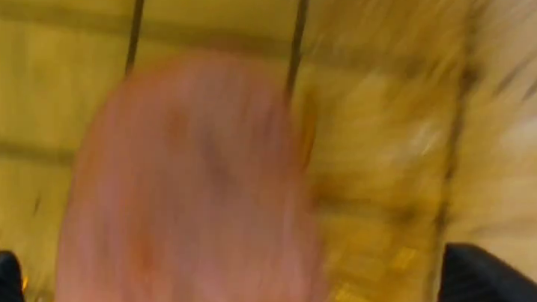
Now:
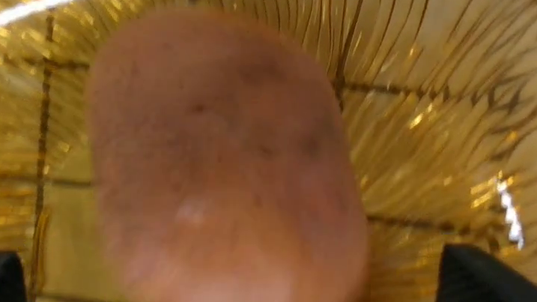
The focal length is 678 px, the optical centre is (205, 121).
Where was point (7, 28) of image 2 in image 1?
out of view
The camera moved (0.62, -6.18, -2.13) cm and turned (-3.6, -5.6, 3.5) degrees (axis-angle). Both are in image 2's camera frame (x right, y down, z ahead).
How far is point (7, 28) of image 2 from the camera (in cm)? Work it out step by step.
Match in image 1: out of view, so can't triangulate
Estimated depth ≈ 21.8 cm
